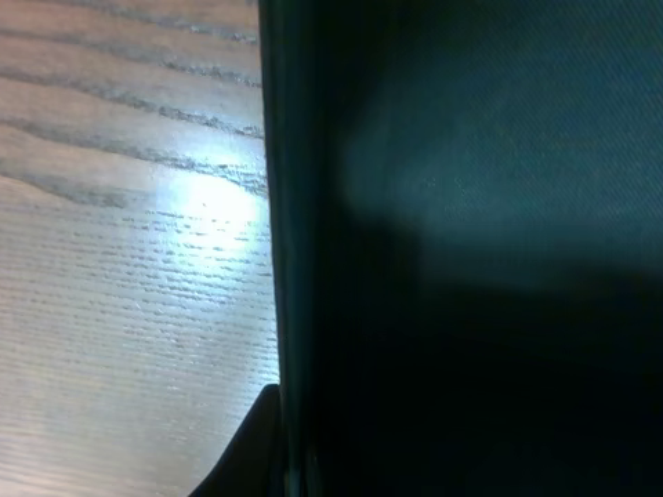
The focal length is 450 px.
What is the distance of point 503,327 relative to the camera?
6.00 inches

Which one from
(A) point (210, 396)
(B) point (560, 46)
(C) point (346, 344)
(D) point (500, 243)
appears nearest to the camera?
(B) point (560, 46)

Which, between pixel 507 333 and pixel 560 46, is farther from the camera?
pixel 507 333

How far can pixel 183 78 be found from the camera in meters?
0.119

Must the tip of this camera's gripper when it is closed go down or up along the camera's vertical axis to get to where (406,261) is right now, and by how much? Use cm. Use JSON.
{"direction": "up", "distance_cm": 3.0}

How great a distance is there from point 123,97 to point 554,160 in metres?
0.119

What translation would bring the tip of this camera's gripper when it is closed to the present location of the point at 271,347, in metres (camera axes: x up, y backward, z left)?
(-0.004, -0.074, 0.014)

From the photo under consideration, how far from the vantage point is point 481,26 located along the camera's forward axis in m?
0.107

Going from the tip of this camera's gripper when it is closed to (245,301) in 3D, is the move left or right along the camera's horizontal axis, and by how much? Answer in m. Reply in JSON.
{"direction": "left", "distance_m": 0.021}

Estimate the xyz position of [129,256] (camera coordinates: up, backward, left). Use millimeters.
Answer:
(-3, -150, 71)

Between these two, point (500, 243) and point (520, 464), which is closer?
point (500, 243)

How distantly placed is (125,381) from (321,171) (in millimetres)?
129

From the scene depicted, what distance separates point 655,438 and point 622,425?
0.041 ft

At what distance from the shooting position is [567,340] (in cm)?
15.4

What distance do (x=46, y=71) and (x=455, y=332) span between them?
0.148 meters

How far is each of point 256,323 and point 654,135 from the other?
130 mm

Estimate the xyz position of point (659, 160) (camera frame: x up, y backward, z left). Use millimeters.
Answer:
(23, -123, -84)

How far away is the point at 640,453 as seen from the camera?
0.559 ft

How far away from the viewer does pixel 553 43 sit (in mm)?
108

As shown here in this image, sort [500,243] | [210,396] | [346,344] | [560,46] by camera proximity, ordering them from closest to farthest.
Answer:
1. [560,46]
2. [500,243]
3. [346,344]
4. [210,396]

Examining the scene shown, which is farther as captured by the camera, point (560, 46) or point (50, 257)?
point (50, 257)

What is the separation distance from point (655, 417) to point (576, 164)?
0.104m

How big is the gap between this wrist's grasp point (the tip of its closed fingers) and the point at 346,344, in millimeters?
64

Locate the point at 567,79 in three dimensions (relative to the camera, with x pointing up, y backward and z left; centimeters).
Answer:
(4.1, -11.2, -5.6)

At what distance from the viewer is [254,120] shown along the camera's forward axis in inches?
4.90

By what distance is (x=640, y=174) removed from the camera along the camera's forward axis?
4.90 inches

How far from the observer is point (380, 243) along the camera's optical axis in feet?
0.455
